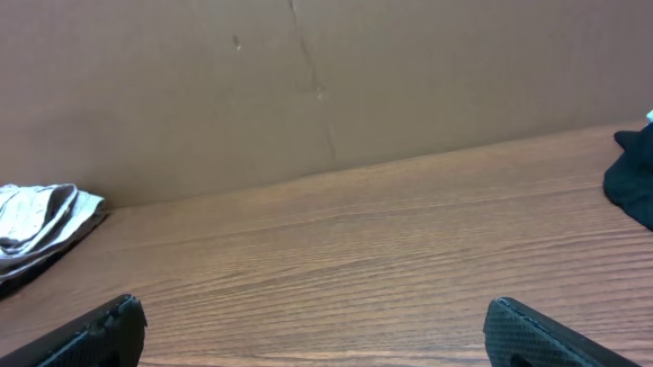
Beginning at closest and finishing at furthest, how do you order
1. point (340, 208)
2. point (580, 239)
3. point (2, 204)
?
point (580, 239)
point (340, 208)
point (2, 204)

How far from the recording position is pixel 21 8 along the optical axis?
1.894 feet

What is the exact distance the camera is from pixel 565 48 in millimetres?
531

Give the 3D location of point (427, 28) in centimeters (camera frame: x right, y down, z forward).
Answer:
(14.8, -22.8, 53.9)

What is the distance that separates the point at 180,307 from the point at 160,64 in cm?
40.5

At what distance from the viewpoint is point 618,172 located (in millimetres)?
418

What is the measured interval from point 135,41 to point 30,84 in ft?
0.786

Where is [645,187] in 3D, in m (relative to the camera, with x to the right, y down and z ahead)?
(0.326, 0.004, 0.382)

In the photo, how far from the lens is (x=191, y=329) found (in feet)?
1.244

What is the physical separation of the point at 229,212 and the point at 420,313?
1.265ft

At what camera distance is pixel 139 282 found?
488 mm

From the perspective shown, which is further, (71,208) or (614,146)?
(71,208)

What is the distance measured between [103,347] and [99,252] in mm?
625

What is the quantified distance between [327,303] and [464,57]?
41.4 centimetres

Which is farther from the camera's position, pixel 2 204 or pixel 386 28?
pixel 2 204

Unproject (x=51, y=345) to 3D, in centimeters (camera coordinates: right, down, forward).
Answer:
(-4.9, 2.9, 6.3)

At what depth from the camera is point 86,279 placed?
1.731 ft

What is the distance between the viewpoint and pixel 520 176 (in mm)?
494

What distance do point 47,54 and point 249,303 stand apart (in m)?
0.577

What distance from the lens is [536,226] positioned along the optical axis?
1.293 ft

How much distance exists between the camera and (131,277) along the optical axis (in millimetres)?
502

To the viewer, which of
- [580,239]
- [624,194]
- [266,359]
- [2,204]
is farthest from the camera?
[2,204]

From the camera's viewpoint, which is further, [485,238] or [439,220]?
[439,220]
